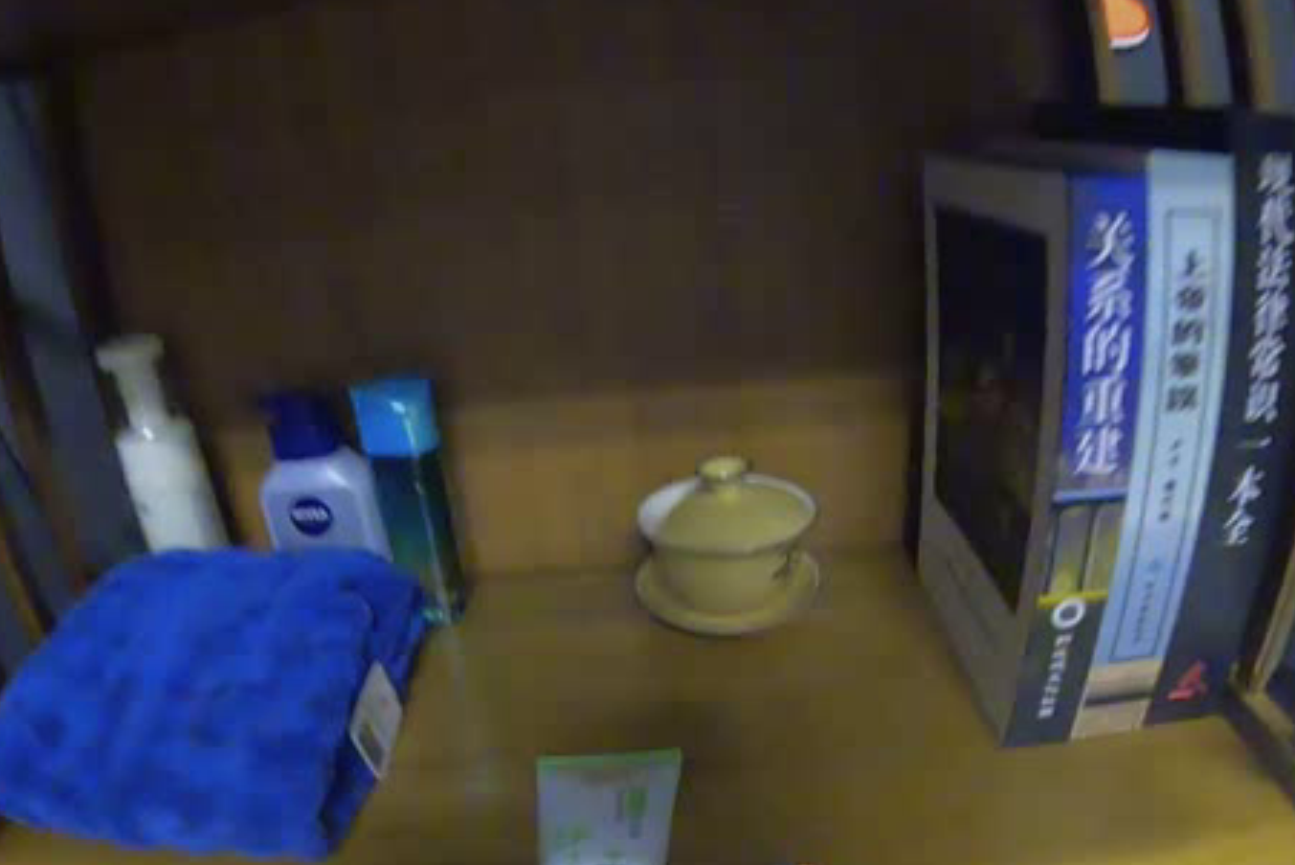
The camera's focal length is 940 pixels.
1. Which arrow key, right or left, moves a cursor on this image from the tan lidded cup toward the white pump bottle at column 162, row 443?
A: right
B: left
B
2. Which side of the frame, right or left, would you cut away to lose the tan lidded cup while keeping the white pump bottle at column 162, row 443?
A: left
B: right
B
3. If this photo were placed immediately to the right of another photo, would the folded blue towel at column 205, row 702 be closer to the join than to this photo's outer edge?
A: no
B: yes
B
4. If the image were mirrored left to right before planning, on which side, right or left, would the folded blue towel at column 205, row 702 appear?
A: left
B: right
B
